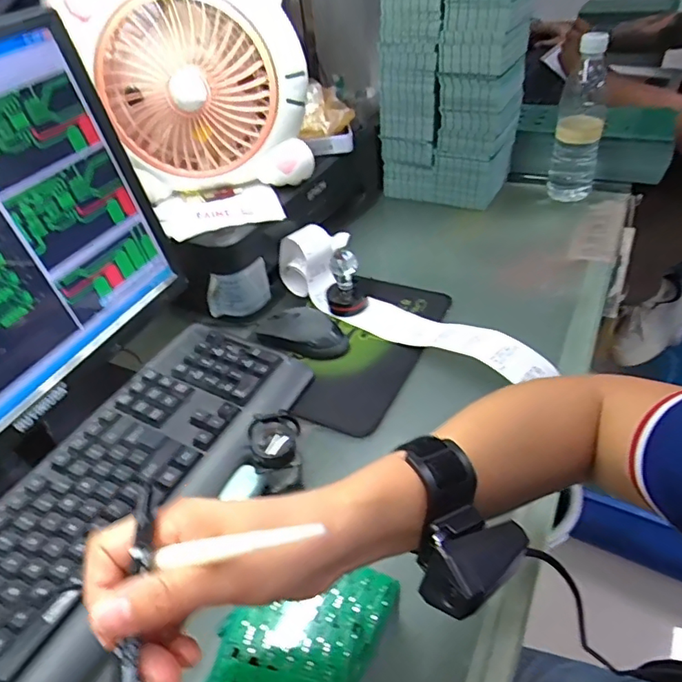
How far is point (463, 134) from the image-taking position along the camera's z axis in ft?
2.520

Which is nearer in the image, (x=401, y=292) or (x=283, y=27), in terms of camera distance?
(x=283, y=27)

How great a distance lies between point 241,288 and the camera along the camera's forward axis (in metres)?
0.653

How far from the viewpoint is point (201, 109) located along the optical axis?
59.5cm

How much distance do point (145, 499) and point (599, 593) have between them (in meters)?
1.165

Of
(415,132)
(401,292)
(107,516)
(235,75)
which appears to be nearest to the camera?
(107,516)

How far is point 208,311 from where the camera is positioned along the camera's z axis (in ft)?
2.196

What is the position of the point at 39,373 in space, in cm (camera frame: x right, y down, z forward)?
(-27.7, 2.9, 49.0)

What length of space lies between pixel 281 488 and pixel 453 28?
61.4 centimetres

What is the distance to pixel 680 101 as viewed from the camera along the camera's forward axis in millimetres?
839

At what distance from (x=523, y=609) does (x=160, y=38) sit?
2.129 feet

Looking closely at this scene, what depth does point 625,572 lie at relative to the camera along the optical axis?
1.040 metres

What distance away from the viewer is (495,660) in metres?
0.367

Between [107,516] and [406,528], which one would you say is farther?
[107,516]

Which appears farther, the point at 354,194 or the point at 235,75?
the point at 354,194

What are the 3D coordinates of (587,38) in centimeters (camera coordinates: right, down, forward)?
(32.4, -39.7, 70.0)

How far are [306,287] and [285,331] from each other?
0.299ft

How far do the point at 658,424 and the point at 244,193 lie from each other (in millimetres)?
528

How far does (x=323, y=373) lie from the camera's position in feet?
1.953

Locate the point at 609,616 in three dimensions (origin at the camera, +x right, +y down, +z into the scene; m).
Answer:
(0.617, 0.634, 1.226)

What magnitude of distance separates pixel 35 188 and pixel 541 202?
68.3 centimetres

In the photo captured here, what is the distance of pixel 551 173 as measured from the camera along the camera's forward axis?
815 millimetres

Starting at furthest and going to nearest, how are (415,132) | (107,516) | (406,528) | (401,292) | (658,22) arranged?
(658,22), (415,132), (401,292), (107,516), (406,528)
